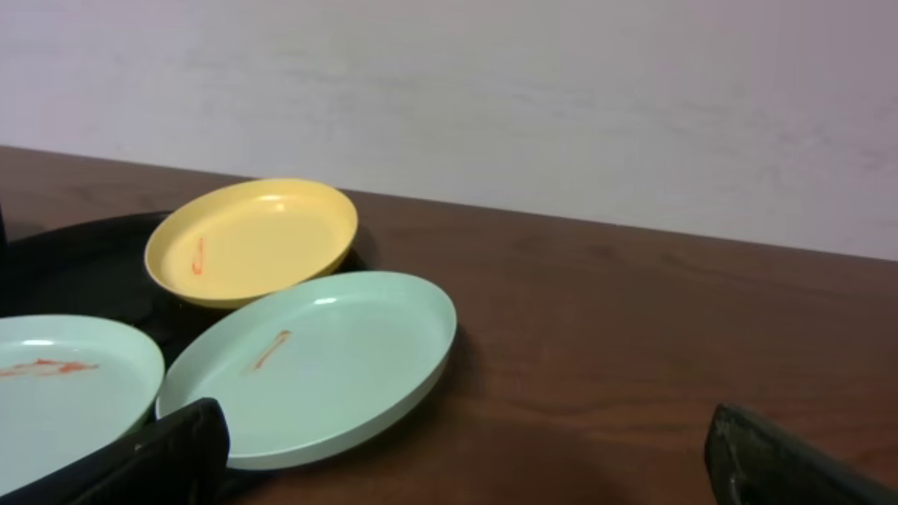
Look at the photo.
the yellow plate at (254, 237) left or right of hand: left
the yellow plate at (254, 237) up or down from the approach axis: down
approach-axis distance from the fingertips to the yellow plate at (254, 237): 35.0 cm
